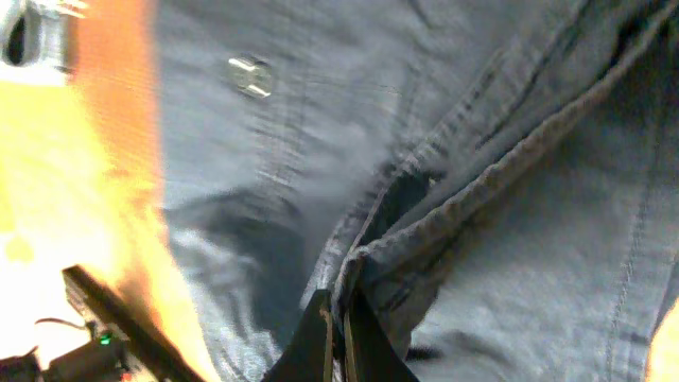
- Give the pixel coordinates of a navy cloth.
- x=509, y=266
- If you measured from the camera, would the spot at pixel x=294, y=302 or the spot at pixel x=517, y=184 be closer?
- the spot at pixel x=517, y=184
